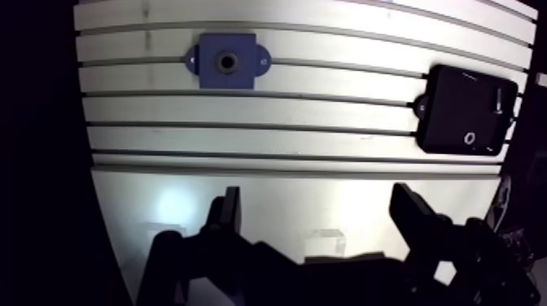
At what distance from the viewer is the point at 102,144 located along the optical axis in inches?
18.69

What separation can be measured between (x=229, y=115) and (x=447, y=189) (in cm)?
42.3

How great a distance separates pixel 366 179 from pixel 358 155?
4.5cm

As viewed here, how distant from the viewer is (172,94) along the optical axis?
447 mm

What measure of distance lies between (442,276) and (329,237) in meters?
0.359

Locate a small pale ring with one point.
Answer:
(470,138)

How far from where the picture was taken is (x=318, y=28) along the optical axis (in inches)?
16.06

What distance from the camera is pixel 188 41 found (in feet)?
1.339

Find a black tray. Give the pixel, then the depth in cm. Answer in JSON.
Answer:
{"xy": [464, 102], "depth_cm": 44.7}

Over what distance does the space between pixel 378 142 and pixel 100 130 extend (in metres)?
0.454

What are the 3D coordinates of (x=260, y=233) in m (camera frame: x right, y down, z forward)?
(-0.003, 0.139, 0.549)

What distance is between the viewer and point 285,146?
0.483m

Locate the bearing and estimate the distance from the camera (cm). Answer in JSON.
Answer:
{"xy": [226, 60], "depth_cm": 40.0}

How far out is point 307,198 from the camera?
51.5 cm

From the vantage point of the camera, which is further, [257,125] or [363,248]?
[363,248]

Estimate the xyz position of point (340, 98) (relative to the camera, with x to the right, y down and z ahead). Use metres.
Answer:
(0.119, -0.086, 0.456)

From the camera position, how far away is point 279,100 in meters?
0.450

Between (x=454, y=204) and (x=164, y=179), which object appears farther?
(x=454, y=204)

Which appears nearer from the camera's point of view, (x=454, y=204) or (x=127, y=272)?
(x=454, y=204)

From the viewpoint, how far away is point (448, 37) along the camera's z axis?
1.317 ft
